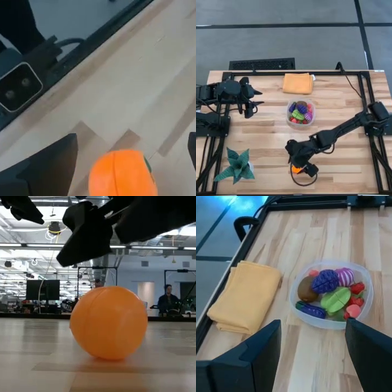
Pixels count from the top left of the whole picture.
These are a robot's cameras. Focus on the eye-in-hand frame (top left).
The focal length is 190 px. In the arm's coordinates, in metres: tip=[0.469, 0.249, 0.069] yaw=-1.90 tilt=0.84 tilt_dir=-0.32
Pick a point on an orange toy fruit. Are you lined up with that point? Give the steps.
Orange toy fruit: at (122, 179)
Spot straight below the gripper: (130, 156)
Offset right in the picture ~ -0.006 m
Offset up in the picture ~ -0.017 m
Picture right, in the arm's axes = (cos(yaw), sin(yaw)) = (cos(-1.90), sin(-1.90)) = (-0.323, -0.946)
Picture up, in the arm's axes = (-sin(yaw), cos(yaw)) = (0.946, -0.323)
Move = offset right * picture right + offset up * picture up = -0.006 * (-0.323, -0.946) + (-0.017) * (0.946, -0.323) = (-0.014, 0.011) m
Target = tip + move = (0.469, 0.249) + (-0.014, 0.011) = (0.455, 0.260) m
Distance to move = sqrt((-0.014)**2 + 0.011**2) = 0.018 m
Lined up (within 0.02 m)? 0.018 < 0.02, so yes
